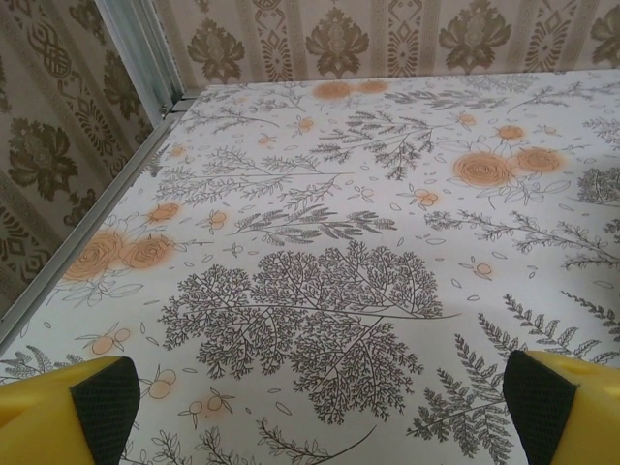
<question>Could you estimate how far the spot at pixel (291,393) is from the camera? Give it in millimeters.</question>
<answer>177 mm</answer>
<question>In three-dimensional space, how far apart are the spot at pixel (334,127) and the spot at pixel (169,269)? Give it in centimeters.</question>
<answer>18.7 cm</answer>
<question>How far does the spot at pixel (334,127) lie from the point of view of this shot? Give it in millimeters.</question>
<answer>335 mm</answer>
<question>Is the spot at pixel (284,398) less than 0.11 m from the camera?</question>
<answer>no</answer>
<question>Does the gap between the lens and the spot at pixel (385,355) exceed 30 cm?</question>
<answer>no</answer>
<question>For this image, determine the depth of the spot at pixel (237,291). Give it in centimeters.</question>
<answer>22.2 cm</answer>
